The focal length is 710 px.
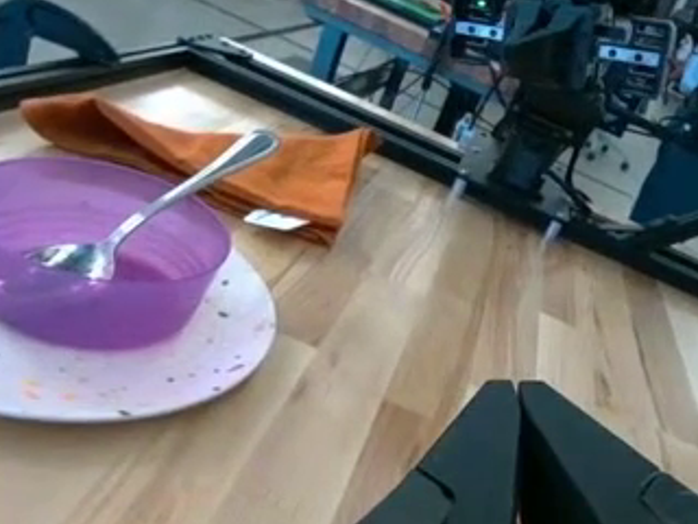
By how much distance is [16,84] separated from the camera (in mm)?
549

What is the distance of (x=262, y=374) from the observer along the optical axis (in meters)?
0.363

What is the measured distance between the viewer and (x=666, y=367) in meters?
0.521

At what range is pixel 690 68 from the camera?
60.4cm

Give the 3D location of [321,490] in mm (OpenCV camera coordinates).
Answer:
(-11, 97, 302)

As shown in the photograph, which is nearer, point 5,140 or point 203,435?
point 203,435

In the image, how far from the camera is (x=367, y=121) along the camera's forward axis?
78.0cm

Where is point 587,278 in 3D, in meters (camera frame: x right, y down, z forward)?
(0.221, 0.015, 0.630)

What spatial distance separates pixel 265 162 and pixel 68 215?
203mm

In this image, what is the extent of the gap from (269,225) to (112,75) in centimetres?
24.9

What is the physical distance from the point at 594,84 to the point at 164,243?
1.254ft

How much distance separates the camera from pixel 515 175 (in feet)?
2.344

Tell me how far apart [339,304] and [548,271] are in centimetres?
24.5

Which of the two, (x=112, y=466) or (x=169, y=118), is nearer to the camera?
(x=112, y=466)

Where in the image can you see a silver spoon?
(175, 188)

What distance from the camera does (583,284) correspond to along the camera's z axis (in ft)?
2.007

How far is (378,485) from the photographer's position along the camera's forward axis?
316 mm

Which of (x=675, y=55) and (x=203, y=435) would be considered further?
(x=675, y=55)
